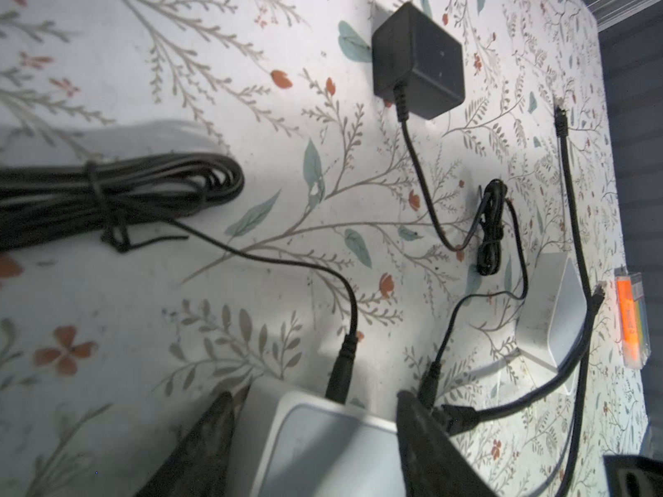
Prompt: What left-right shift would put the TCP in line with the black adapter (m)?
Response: right 0.053

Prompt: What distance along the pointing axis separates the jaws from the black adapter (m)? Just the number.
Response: 0.099

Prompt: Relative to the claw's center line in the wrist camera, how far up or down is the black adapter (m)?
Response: up 0.105

